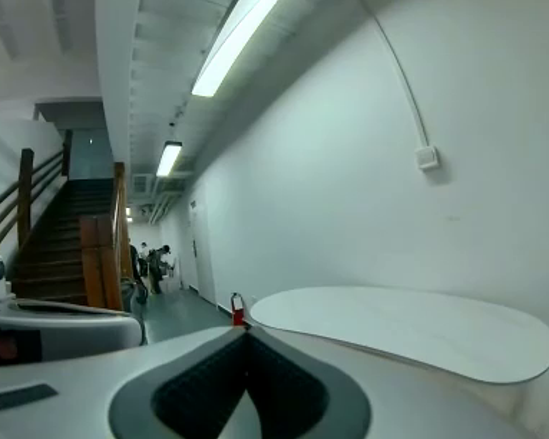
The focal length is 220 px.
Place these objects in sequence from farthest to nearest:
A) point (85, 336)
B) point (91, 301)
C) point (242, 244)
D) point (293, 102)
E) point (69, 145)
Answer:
point (69, 145) → point (242, 244) → point (293, 102) → point (91, 301) → point (85, 336)

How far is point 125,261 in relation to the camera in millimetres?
2436

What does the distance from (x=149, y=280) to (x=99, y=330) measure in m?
4.59

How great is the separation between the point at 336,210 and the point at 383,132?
1.642ft

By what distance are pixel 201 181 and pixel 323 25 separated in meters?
2.68

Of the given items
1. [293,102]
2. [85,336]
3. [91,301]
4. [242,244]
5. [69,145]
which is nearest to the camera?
[85,336]

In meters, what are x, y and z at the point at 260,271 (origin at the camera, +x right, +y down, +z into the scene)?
(-0.134, 0.503, 2.043)

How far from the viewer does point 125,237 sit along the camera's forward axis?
251.0 centimetres

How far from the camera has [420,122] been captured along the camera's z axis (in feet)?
2.72

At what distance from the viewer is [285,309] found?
94.4 cm

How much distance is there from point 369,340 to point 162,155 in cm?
277.2

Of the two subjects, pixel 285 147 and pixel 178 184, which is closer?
pixel 285 147

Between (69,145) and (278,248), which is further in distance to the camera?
(69,145)

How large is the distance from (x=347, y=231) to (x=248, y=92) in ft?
5.36

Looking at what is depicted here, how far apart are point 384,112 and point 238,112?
63.82 inches

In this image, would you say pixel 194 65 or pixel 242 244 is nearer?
pixel 194 65

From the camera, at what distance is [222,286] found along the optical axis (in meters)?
2.90

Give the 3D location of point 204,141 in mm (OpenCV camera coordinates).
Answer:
(-997, -1133, 2914)

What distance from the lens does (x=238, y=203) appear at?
230.0 cm

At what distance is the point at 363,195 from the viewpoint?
1120mm

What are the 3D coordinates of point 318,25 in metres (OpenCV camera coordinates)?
(0.326, -1.290, 1.159)

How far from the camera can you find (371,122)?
1023 mm

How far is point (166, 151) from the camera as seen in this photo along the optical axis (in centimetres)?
235.0
